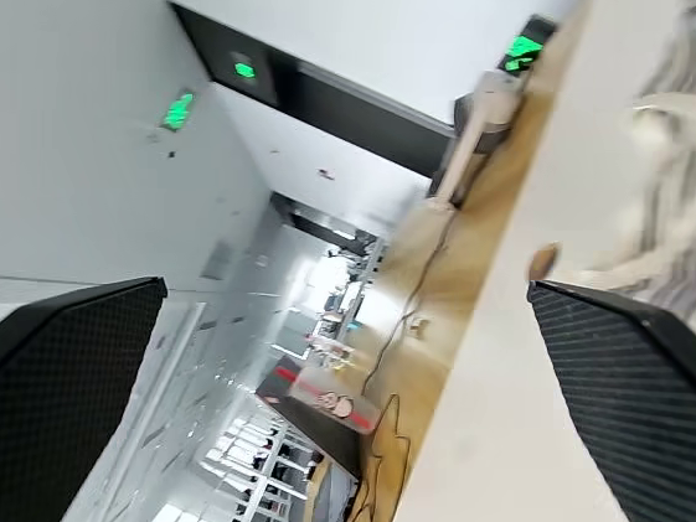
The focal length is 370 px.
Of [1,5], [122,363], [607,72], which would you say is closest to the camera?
[122,363]

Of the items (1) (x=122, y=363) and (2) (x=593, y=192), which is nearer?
(1) (x=122, y=363)

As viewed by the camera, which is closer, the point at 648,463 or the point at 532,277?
the point at 648,463

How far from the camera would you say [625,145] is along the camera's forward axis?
1.034 ft

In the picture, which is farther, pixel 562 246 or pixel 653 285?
pixel 562 246

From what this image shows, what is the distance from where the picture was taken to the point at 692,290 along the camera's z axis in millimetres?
194

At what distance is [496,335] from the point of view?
38.8cm

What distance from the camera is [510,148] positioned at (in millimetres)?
636

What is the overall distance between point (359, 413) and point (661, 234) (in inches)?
23.12

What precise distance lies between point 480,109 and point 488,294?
376mm

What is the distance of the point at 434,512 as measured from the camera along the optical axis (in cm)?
35.0

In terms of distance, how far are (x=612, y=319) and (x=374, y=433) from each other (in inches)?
27.21

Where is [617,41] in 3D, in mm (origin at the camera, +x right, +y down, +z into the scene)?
(297, -242, 412)

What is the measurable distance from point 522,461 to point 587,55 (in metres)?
0.496

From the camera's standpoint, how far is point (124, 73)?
2.231 metres

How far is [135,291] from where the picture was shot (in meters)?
0.081

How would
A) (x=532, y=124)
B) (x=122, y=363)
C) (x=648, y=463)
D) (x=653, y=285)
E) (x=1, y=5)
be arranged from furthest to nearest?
(x=1, y=5)
(x=532, y=124)
(x=653, y=285)
(x=122, y=363)
(x=648, y=463)

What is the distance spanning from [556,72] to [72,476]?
27.96 inches

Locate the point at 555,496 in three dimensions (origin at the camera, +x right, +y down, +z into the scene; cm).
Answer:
(12.8, 14.6, 22.6)

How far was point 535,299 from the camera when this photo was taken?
9.0cm

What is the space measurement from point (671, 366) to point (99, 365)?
9.1 centimetres

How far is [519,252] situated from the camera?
1.378 ft

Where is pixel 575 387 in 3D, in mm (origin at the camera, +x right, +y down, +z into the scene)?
(45, 25, 73)
